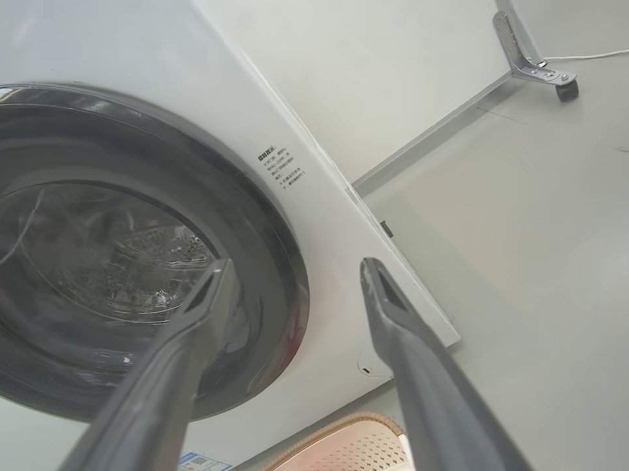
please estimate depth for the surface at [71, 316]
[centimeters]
Depth: 45.2 centimeters.
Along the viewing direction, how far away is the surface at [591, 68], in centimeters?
I'd say 85.5 centimeters.
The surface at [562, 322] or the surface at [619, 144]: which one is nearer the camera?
I'd say the surface at [562, 322].
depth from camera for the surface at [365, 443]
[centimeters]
It's 45.5 centimeters away.
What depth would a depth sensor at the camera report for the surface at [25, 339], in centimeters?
41.8 centimeters from the camera.
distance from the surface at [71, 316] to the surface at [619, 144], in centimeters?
Estimated: 101.7 centimeters.
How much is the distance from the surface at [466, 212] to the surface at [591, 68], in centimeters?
~51.6 centimeters
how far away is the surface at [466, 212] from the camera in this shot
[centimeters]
The surface at [466, 212] sits about 79.4 centimeters away.
